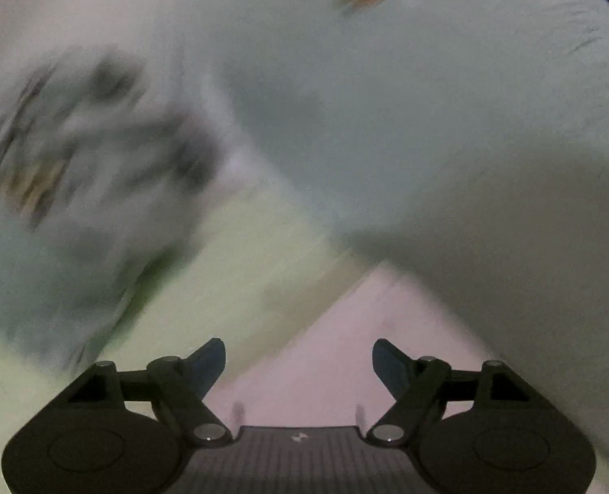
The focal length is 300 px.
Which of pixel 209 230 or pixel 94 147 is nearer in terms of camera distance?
pixel 94 147

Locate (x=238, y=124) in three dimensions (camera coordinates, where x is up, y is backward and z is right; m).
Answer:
(0.181, -0.416, -0.096)

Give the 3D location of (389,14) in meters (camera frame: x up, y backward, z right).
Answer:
(0.209, -0.204, 0.076)

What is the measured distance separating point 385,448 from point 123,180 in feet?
0.99

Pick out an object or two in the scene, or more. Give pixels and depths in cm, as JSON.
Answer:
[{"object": "crumpled grey garment", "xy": [76, 152], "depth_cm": 23.5}, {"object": "pale sheet", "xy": [441, 120], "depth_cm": 22.7}]

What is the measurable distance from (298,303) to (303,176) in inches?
6.44

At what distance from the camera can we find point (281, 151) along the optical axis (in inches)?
15.16

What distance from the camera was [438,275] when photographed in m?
0.31

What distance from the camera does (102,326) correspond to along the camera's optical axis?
0.677 feet

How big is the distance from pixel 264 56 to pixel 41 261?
0.32m

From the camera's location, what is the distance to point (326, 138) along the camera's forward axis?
12.78 inches

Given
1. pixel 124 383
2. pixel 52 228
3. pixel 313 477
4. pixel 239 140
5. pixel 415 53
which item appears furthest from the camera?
pixel 239 140

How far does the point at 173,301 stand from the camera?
0.27 metres

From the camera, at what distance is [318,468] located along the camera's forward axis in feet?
0.15

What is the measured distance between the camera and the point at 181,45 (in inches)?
15.89

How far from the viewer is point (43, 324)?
0.576 ft

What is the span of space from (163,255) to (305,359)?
0.17 m

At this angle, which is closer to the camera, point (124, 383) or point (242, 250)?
point (124, 383)
